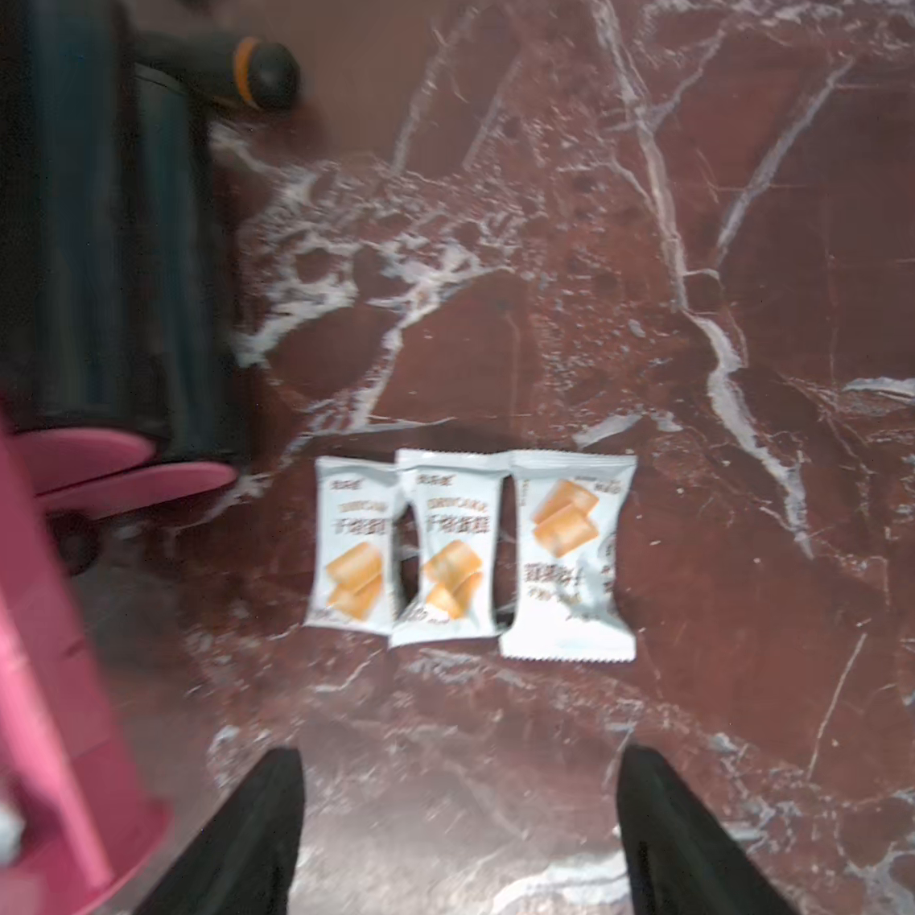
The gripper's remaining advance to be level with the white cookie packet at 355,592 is 137 mm.
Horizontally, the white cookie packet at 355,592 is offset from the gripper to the left.
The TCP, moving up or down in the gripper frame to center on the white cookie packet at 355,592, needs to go 72 mm down.
